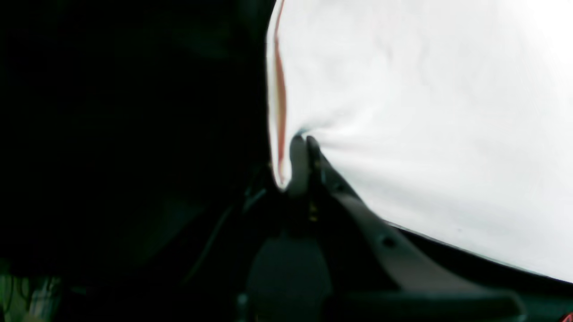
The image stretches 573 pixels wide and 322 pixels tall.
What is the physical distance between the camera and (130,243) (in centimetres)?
16.7

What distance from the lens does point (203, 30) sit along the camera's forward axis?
205 millimetres

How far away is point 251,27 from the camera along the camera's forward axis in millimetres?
213

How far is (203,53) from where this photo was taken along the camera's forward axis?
201 millimetres

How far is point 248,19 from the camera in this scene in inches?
8.45

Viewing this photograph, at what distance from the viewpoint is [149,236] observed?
0.553 ft

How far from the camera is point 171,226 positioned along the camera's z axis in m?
0.172
